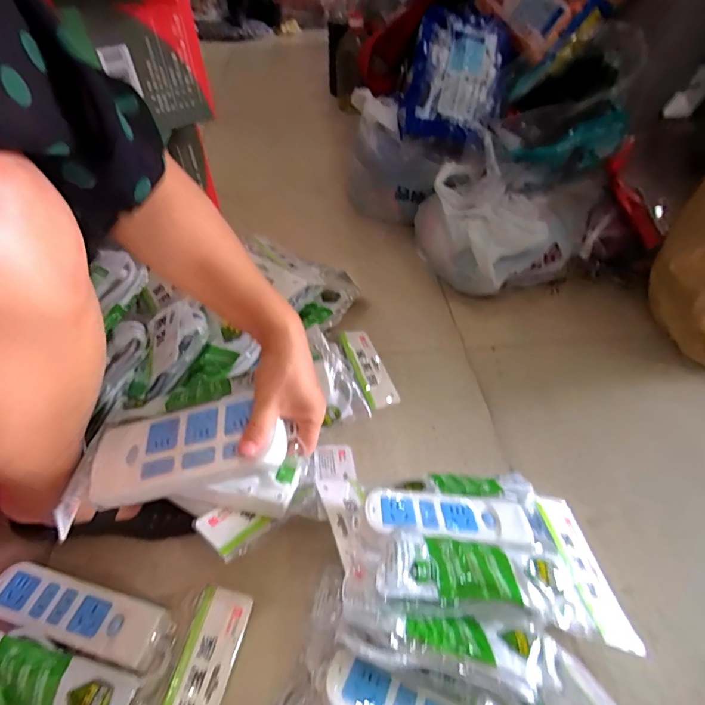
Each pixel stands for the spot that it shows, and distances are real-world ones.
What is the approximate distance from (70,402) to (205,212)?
0.187 meters

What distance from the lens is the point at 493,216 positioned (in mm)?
720

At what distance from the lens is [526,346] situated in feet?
2.422

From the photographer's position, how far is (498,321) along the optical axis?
0.758m

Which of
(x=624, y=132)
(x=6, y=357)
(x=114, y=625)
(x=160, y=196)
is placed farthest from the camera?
(x=624, y=132)

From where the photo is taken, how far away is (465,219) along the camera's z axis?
0.756 metres

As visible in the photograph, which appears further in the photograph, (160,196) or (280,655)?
(280,655)

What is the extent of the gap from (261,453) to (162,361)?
22.6cm

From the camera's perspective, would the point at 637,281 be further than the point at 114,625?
Yes

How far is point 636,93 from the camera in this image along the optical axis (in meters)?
0.651

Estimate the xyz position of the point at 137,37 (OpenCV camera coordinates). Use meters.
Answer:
(-0.201, -0.295, 0.382)

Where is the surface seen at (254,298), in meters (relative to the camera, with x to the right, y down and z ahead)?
(-0.085, -0.047, 0.355)

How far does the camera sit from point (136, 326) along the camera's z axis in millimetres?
478

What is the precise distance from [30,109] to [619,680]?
0.668 metres

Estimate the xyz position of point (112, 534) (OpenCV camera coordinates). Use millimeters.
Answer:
(-298, 226, 508)

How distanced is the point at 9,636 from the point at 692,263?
100.1 centimetres

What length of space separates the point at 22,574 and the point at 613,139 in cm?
108.7

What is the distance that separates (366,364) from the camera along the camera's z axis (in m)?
0.685

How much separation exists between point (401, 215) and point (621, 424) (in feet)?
2.027

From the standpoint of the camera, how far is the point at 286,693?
40.0 centimetres

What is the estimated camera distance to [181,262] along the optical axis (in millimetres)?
347

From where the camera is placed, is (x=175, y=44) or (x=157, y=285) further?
(x=157, y=285)

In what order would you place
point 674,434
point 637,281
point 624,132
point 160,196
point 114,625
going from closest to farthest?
point 160,196 < point 114,625 < point 674,434 < point 624,132 < point 637,281
